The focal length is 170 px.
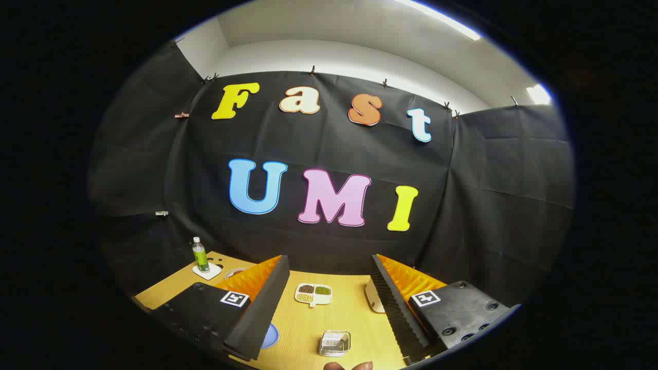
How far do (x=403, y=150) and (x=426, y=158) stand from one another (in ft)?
0.545

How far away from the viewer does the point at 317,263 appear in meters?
0.875

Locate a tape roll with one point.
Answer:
(235, 273)

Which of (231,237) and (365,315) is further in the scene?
(231,237)

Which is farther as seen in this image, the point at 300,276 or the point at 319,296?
the point at 300,276

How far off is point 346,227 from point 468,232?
783 millimetres

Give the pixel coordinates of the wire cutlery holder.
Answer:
[334,343]

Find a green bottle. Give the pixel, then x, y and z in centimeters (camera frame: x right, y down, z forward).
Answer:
(201, 254), at (-60.0, 33.1, 53.8)

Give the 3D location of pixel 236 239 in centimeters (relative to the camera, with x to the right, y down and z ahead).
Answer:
(-55.2, 31.6, 82.0)

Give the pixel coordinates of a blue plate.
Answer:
[269, 336]

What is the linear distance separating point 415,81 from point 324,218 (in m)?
1.318

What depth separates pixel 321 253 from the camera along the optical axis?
2.863 feet

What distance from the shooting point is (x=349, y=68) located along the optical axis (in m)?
0.839

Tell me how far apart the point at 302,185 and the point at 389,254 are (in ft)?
2.290

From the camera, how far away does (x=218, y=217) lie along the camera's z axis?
799 millimetres

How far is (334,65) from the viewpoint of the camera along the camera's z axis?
82.8 cm

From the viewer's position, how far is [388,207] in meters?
0.898

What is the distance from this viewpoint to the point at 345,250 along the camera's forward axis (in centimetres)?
88.6

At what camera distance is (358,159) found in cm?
86.1

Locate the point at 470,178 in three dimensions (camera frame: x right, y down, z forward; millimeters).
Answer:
(883, -97, 812)

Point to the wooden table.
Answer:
(309,328)

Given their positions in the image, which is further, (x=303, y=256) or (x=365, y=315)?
(x=303, y=256)
